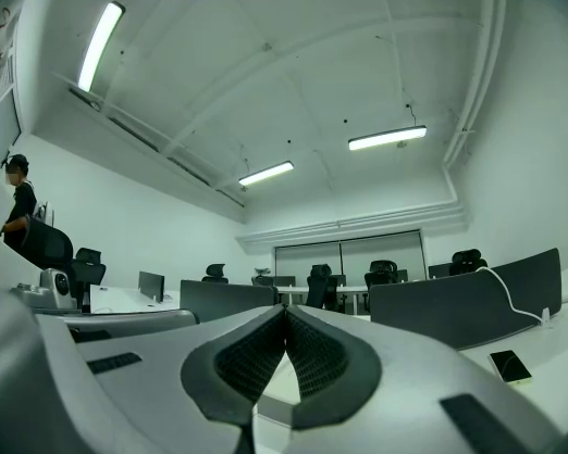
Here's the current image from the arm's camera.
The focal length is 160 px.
delta depth pixel [187, 181] vs pixel [145, 248], in metres? Digits only.

1.11

Using depth, how far is pixel [261, 281] from pixel [172, 93], in metres? Digits only.

3.90

Could you tell me how far apart pixel [187, 181] and pixel [204, 315] really are, in metres? Digits only.

3.73

Hey, which is nearer the camera, pixel [219, 179] or pixel [204, 315]?

pixel [204, 315]

